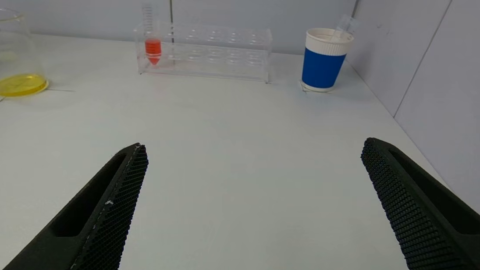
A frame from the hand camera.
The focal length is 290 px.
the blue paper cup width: 0.06 m
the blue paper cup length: 0.11 m
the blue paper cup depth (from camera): 0.46 m
